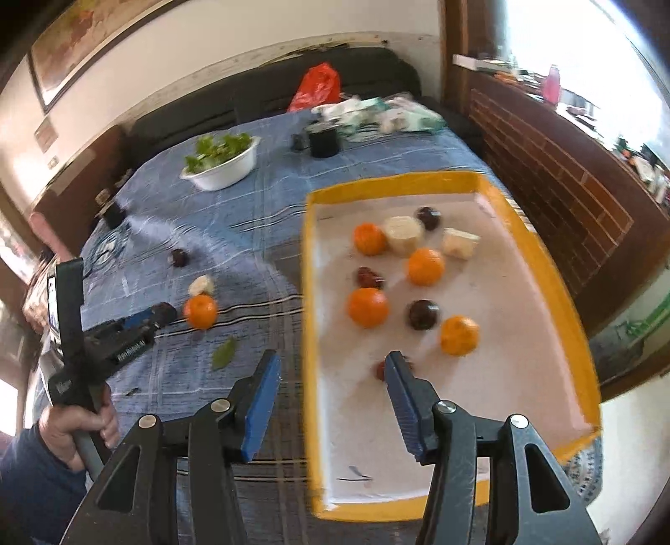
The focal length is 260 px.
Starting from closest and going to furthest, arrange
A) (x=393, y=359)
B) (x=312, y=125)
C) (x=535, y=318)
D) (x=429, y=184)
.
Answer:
(x=393, y=359) → (x=535, y=318) → (x=429, y=184) → (x=312, y=125)

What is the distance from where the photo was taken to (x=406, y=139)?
40.4 cm

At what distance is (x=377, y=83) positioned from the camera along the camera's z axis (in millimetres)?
1082

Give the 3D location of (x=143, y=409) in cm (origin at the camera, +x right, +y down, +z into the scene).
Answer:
(-20.9, 13.4, 20.7)

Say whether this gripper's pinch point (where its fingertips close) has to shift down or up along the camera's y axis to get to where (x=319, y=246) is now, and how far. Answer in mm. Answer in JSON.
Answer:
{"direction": "up", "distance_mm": 85}

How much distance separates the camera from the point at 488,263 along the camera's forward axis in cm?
23.7

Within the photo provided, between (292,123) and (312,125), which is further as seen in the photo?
(292,123)

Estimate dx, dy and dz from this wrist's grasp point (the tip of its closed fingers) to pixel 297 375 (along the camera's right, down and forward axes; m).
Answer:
(-0.031, 0.039, 0.088)

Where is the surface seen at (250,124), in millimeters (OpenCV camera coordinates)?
(-220, -450, 576)

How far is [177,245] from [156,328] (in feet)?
0.544

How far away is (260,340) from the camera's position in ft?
0.791

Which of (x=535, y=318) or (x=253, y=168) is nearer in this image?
(x=535, y=318)

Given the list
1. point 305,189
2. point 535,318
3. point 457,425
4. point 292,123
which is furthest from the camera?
point 292,123

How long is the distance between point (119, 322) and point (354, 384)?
26.9 centimetres

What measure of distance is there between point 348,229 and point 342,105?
0.365 metres

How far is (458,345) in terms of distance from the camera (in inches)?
6.96

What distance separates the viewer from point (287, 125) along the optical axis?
1.692 ft

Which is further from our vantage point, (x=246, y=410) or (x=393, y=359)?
(x=393, y=359)

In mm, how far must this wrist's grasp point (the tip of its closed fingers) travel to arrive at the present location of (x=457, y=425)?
76

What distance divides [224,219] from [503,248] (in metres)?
0.379

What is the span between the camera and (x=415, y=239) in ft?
0.783

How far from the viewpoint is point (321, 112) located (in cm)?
49.4

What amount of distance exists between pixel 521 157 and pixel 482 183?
0.767 m

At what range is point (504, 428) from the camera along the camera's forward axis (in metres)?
0.061

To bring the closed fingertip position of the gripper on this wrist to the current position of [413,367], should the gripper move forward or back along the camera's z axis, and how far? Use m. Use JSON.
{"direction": "forward", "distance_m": 0.069}

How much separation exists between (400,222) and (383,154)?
21.5 cm

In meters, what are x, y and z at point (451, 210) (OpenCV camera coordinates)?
(0.150, -0.099, 0.285)
